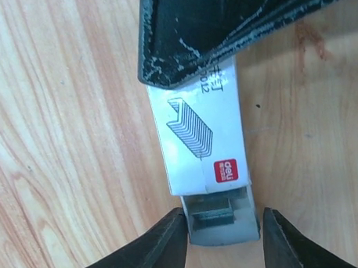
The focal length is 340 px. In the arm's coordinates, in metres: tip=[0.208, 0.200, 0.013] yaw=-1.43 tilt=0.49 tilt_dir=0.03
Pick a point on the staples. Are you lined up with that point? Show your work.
Staples: pixel (212, 211)
Where the gripper would land: (211, 217)
Offset right in the picture ≈ 0.000 m
Offset up in the picture ≈ 0.008 m
Picture right, in the arm's axes = (cos(yaw), sin(yaw)) = (cos(-1.43), sin(-1.43)) = (0.140, -0.990)
Picture up, in the arm's axes = (-sin(yaw), cos(yaw)) = (0.990, 0.140)
Move = offset right * picture right + offset up * picture up = 0.000 * (0.140, -0.990) + 0.008 * (0.990, 0.140) = (0.008, 0.001) m
Goal = tip + move = (0.208, 0.200) + (0.008, 0.001) = (0.216, 0.201) m
Distance to move = sqrt(0.008^2 + 0.001^2) = 0.008 m
Lined up (within 0.02 m)? 0.008 < 0.02, so yes
